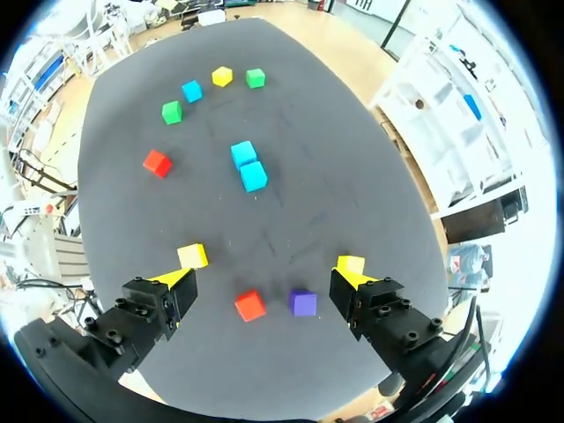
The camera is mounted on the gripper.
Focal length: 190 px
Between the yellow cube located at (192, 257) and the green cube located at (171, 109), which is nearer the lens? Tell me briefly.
Going with the yellow cube.
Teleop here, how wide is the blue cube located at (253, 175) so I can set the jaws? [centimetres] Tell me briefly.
3.2 cm wide.
